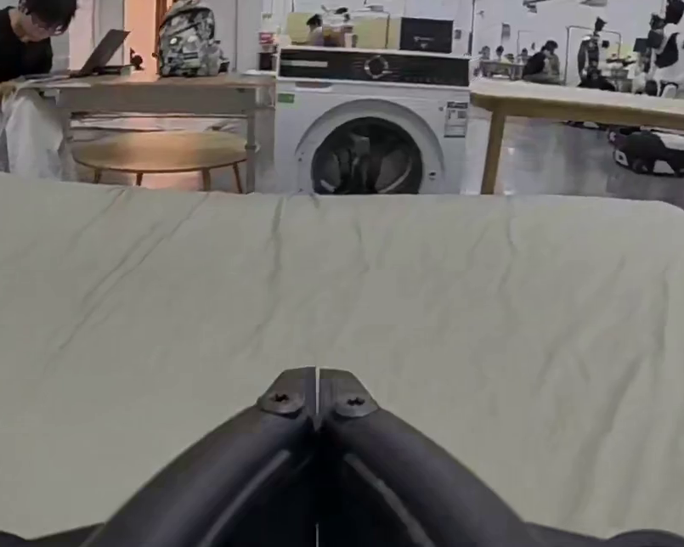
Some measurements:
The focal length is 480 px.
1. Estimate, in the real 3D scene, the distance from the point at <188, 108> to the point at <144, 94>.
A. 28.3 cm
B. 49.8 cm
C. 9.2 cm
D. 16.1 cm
D.
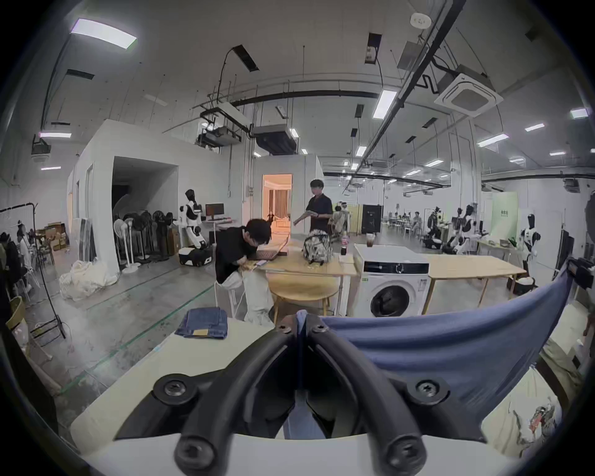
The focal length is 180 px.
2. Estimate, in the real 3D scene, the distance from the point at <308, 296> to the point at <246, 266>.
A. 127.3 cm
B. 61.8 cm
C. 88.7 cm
B.
